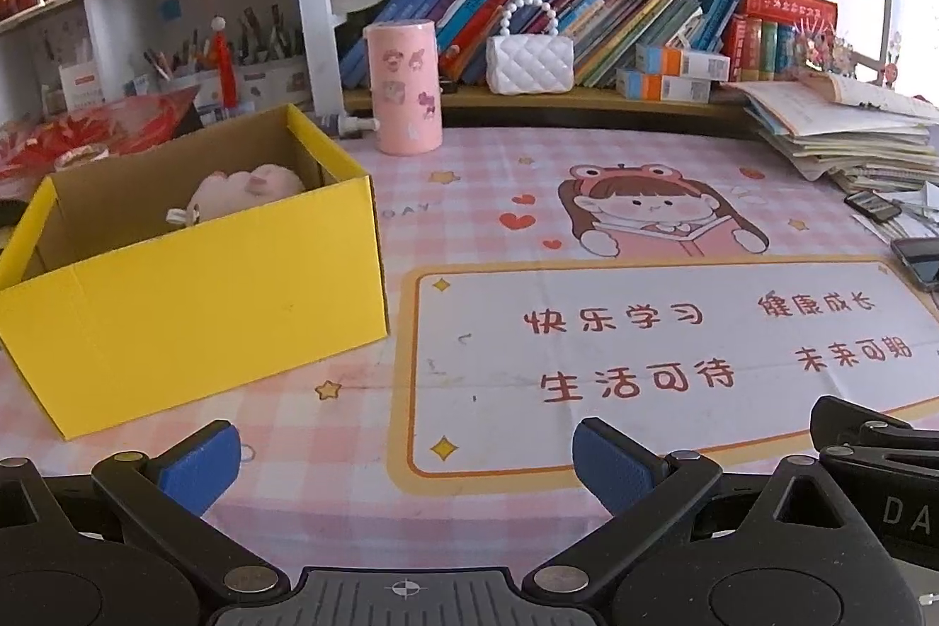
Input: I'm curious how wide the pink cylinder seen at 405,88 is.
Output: 9 cm
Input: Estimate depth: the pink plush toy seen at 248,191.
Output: 39 cm
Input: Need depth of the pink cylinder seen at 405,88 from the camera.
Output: 59 cm
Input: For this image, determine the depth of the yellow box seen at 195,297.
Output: 28 cm
